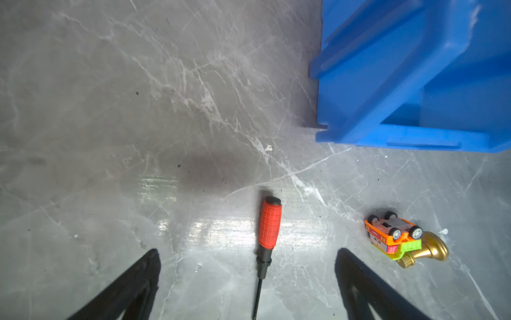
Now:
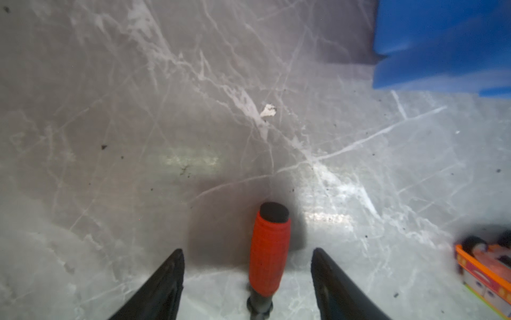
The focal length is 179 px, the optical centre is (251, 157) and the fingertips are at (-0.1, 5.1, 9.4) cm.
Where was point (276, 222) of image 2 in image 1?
[275, 205]
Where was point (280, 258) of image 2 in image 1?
[277, 225]
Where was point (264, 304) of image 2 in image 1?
[268, 256]
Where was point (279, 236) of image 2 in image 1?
[276, 213]
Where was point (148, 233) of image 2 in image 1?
[198, 218]
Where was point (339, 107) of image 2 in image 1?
[303, 147]
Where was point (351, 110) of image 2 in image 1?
[308, 149]
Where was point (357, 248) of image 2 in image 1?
[316, 223]
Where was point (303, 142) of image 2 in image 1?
[286, 164]
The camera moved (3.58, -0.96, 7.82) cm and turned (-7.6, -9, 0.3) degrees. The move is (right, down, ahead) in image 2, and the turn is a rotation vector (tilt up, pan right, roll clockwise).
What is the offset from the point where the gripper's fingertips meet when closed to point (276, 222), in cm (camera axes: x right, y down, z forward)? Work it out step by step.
Match in image 1: (275, 205)
Lens distortion: small
Without the rotation = (275, 205) rotated by (7.6, 9, -0.3) degrees = (304, 181)
Disparity in y = 181 - 222 = -41 px
Pixels from centre = 181 - 157 = 24 px
Depth = (focal length * move down - pixels from centre * move ahead) / disparity = (179 * (-0.96) - 24 * 7.82) / (-41) = (-171.84 - 187.68) / (-41) = -359.52 / (-41) = 8.8 cm
Right of the camera ~ 1.2 cm
Down from the camera ~ 3.0 cm
From the fingertips = (right, down, depth) - fingertips = (1.2, 3.0, 8.8) - (-0.1, 5.1, 9.4) = (1.3, -2.1, -0.6) cm
Would the fingertips close on that exact spot? no
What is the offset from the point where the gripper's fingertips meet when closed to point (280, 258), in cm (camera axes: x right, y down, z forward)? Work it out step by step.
Match in image 1: (277, 225)
Lens distortion: small
Without the rotation = (277, 225) rotated by (7.6, 9, -0.3) degrees = (305, 201)
Disparity in y = 201 - 258 = -57 px
Pixels from centre = 201 - 157 = 44 px
Depth = (focal length * move down - pixels from centre * move ahead) / disparity = (179 * (-0.96) - 44 * 7.82) / (-57) = (-171.84 - 344.08) / (-57) = -515.92 / (-57) = 9.1 cm
Right of the camera ~ 1.5 cm
Down from the camera ~ 4.8 cm
From the fingertips = (right, down, depth) - fingertips = (1.5, 4.8, 9.1) - (-0.1, 5.1, 9.4) = (1.6, -0.3, -0.3) cm
Would the fingertips close on that exact spot? yes
